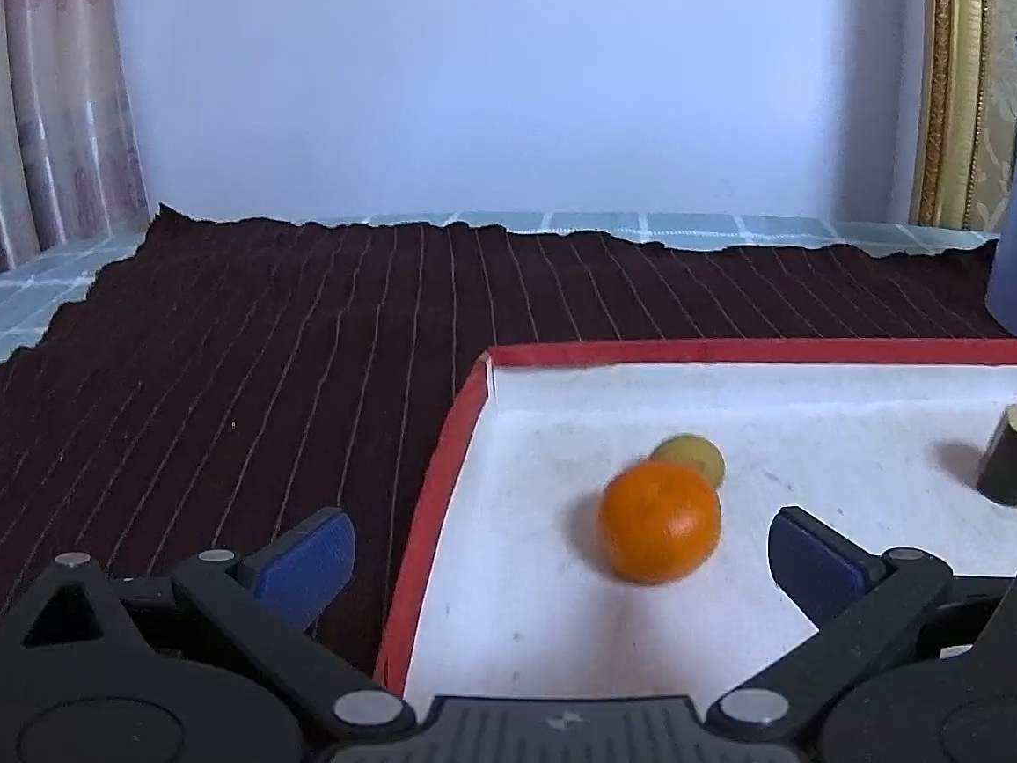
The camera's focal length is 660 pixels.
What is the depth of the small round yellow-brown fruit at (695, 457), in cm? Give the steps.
Physical size ≈ 2.6 cm
Edge pixels: (664, 442), (725, 471)
Size in the image = sqrt((725 - 664)^2 + (471 - 442)^2) = 68 px
Distance = focal length * physical size / size in the image = 660 * 2.6 / 68 = 25.2 cm
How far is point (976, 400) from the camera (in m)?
0.303
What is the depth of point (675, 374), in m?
0.301
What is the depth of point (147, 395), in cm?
32.8
